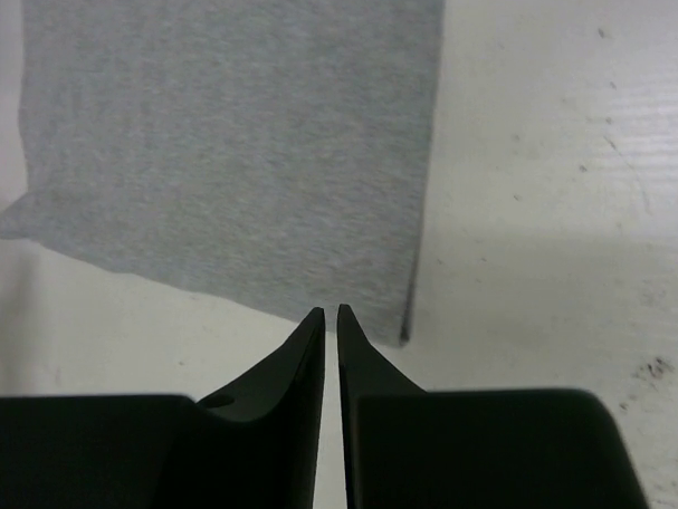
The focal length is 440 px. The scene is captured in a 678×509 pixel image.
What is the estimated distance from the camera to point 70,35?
337 mm

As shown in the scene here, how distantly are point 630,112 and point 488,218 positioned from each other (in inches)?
2.37

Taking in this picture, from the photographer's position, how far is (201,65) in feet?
0.858

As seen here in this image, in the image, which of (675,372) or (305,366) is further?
(675,372)

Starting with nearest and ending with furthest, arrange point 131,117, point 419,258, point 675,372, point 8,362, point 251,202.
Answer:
point 675,372 < point 419,258 < point 251,202 < point 131,117 < point 8,362

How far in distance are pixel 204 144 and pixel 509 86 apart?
0.575 feet

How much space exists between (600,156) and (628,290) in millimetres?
49

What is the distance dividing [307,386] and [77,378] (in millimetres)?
379

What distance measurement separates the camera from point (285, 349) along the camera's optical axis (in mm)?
105

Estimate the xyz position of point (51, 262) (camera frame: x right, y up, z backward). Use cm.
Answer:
(-25.3, -0.7, -38.7)

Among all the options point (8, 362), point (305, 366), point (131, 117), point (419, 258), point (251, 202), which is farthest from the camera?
point (8, 362)

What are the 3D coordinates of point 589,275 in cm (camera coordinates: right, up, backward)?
(9.3, -0.8, -16.0)

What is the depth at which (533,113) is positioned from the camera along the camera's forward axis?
0.166 m

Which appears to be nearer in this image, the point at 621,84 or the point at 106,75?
the point at 621,84

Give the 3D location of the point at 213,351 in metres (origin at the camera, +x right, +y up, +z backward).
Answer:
(-0.079, -0.061, -0.277)

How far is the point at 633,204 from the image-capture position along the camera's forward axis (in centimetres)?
15.0

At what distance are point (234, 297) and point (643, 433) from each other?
207 mm

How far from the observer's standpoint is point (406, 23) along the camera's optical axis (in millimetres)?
191

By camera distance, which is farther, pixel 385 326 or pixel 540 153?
pixel 385 326

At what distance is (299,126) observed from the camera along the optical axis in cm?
22.6

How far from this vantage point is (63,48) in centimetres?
34.5

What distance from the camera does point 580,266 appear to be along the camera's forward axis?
0.161 m

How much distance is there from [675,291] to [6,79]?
523 millimetres
